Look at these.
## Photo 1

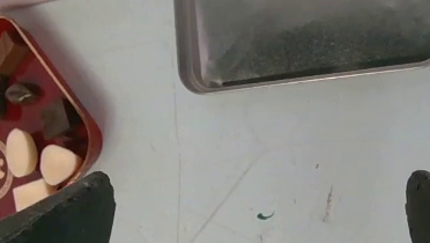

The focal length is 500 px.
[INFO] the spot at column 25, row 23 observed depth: 45.3 centimeters.
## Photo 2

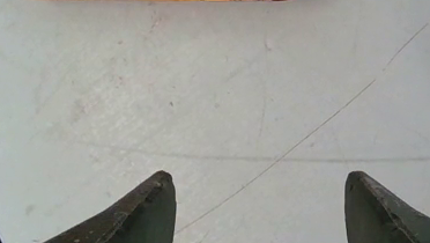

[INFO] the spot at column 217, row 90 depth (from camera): 33.3 centimeters.
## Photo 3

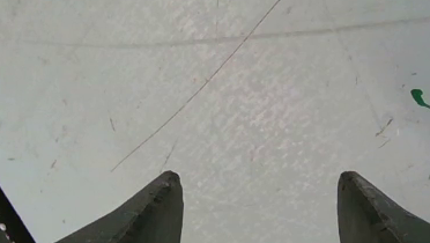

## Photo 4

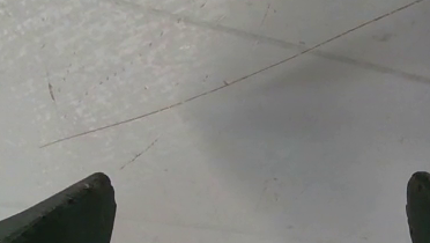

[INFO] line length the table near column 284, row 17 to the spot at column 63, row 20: 7.6 centimeters.
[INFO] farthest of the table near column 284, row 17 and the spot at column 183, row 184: The spot at column 183, row 184.
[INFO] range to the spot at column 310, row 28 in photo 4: 14.6 centimeters.
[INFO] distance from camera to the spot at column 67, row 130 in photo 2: 37.1 centimeters.
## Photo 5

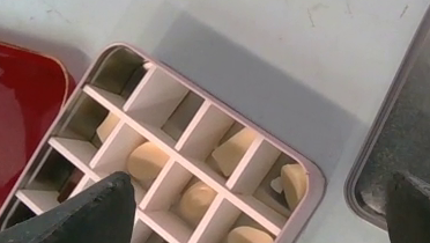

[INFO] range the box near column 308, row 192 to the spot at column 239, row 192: 5.1 centimeters.
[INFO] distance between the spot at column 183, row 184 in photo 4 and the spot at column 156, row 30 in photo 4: 5.9 centimeters.
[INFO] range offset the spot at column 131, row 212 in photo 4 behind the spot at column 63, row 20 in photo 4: 3.3 centimeters.
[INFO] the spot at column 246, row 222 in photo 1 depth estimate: 34.6 centimeters.
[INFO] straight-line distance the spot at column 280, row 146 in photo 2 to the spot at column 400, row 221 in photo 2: 21.6 centimeters.
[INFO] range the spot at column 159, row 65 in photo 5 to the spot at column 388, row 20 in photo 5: 16.5 centimeters.
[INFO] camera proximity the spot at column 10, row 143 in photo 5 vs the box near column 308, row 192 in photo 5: The box near column 308, row 192 in photo 5.
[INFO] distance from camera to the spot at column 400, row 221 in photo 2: 9.8 centimeters.
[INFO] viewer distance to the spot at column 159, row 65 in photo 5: 34.4 centimeters.
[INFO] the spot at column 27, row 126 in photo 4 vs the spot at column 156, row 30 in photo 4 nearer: The spot at column 156, row 30 in photo 4.
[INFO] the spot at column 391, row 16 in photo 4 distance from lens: 13.7 centimeters.
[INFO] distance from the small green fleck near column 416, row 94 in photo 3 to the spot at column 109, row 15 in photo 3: 15.6 centimeters.
